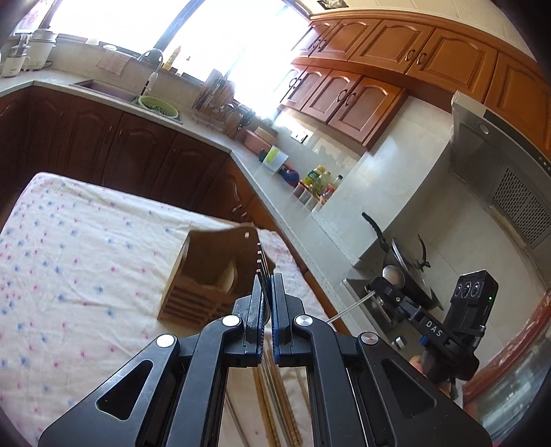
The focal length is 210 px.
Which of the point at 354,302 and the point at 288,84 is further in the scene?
the point at 288,84

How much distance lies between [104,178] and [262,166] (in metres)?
1.016

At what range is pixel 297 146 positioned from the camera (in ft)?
5.388

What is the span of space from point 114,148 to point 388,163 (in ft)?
4.686

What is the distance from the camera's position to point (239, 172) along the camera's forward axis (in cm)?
111.9

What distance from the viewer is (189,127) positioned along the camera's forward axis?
44.49 inches

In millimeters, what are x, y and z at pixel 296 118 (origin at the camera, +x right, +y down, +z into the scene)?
(286, -976, 1744)

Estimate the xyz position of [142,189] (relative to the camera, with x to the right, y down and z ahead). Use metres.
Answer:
(-0.772, -0.228, 1.163)

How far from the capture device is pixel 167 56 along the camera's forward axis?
1089 mm

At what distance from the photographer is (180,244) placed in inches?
17.38

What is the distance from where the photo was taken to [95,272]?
254 millimetres

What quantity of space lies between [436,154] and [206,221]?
94.4 centimetres

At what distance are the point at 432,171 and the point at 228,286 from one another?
0.926 metres

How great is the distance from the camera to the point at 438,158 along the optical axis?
0.643 m

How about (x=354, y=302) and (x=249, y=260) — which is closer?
(x=249, y=260)

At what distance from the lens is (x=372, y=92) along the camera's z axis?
88.9cm

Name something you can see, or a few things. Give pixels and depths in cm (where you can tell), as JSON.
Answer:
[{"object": "wooden holder", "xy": [206, 271], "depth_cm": 30.1}, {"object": "fork", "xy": [260, 261]}]
